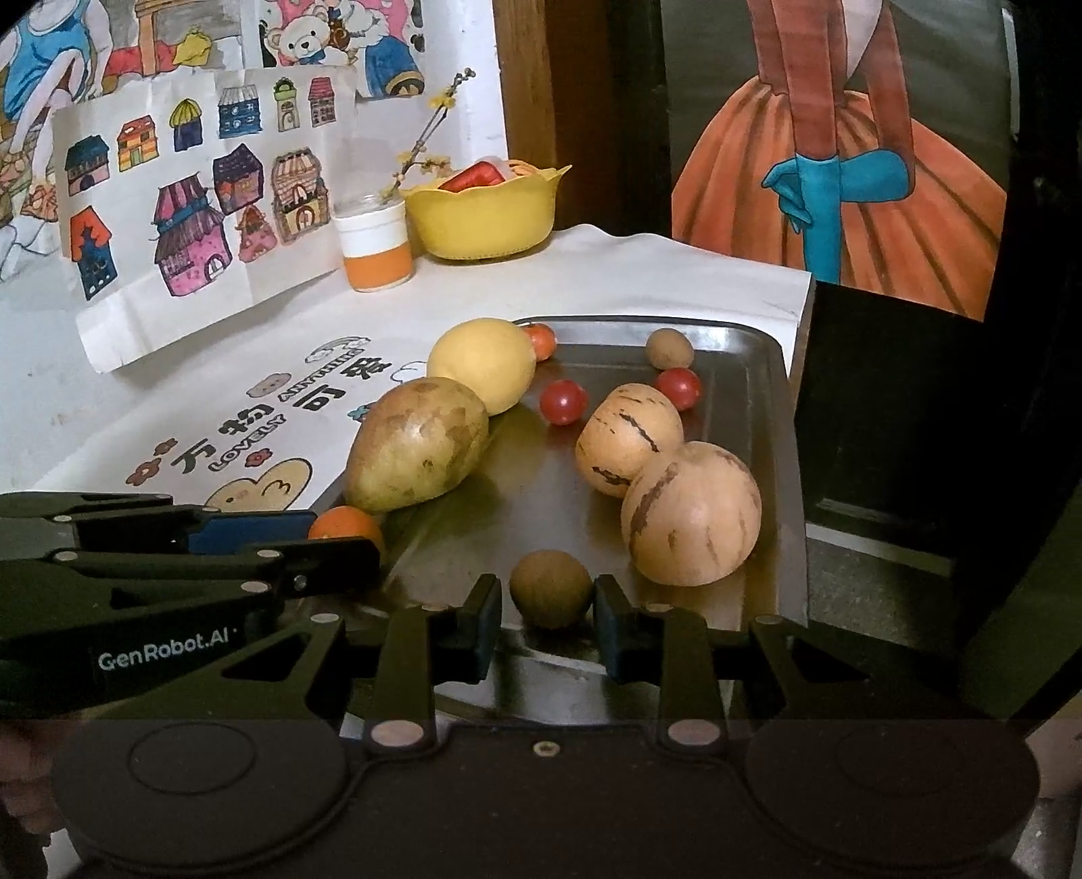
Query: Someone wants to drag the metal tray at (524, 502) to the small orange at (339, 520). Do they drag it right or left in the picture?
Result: Left.
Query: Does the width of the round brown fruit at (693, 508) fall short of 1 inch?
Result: No.
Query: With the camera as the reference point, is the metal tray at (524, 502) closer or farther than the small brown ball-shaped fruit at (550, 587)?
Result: Farther.
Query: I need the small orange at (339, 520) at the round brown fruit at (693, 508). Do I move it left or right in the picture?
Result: Right.
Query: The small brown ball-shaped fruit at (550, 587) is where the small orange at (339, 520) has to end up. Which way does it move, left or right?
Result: Right.
